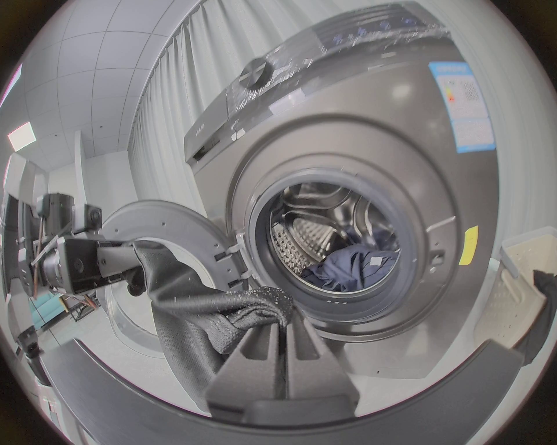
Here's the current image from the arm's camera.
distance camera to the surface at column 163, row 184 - 1704 mm
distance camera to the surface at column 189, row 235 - 306 mm
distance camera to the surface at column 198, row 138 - 304 mm
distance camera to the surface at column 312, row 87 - 157 mm
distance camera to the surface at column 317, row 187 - 523 mm
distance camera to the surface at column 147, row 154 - 1851 mm
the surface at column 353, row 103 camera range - 144 mm
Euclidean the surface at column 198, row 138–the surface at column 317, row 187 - 402 mm
